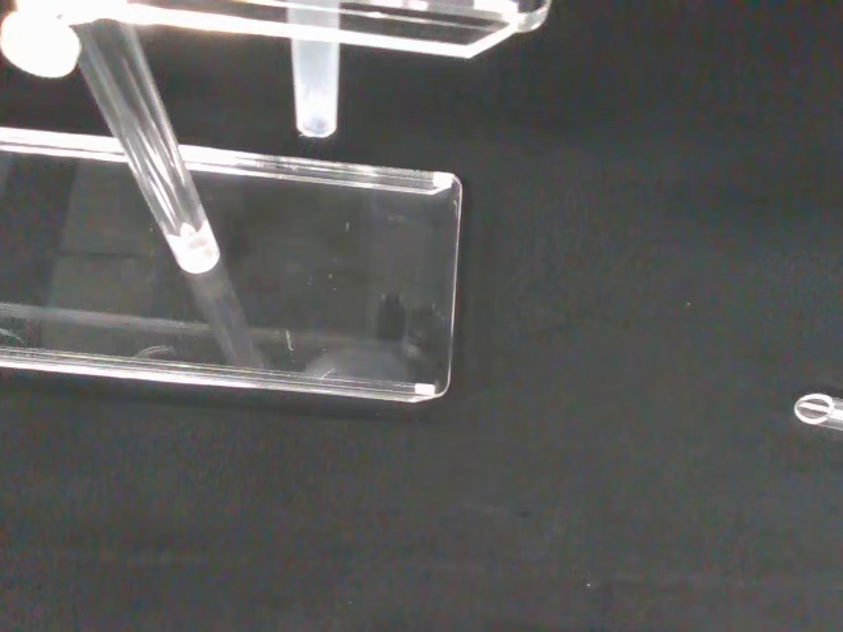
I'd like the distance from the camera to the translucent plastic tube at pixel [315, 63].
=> 7.2 inches
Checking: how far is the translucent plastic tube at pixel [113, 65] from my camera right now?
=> 7.8 inches
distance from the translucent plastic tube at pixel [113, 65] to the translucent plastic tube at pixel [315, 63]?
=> 2.1 inches
